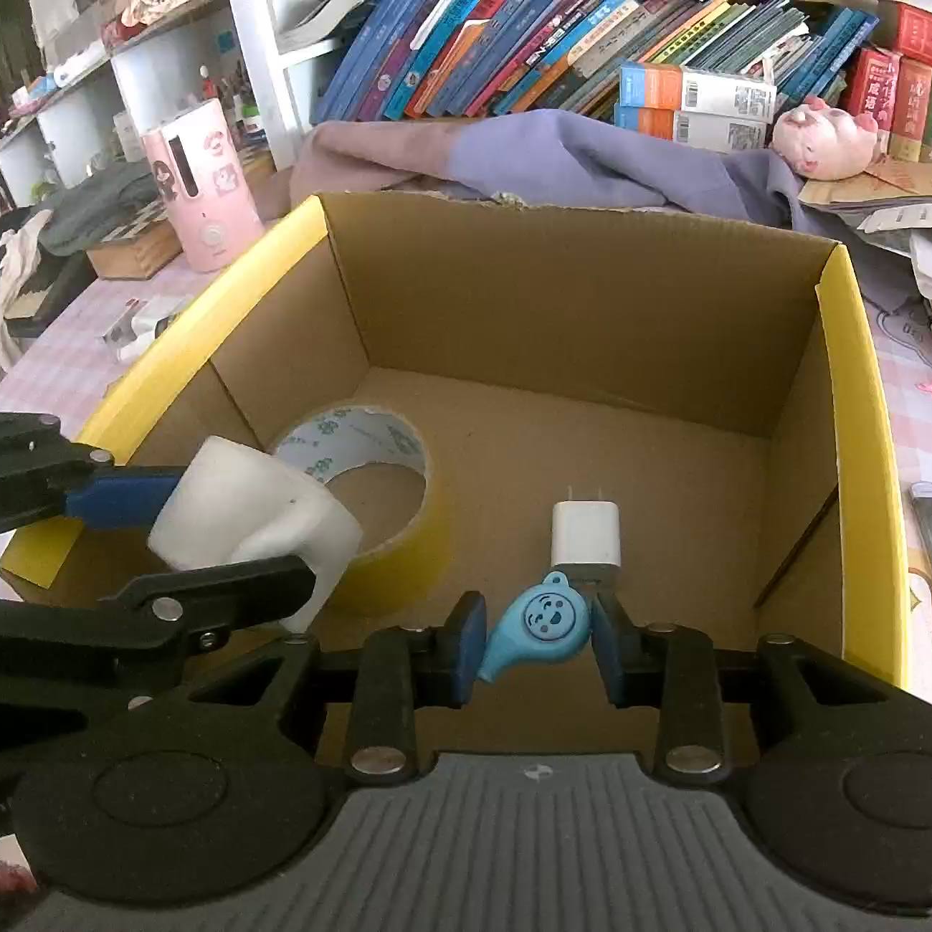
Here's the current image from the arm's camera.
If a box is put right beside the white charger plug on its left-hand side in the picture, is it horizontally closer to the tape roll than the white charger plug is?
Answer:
yes
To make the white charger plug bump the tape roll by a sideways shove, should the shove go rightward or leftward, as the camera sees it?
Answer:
leftward
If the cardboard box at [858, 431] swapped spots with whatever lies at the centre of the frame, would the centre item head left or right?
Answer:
right
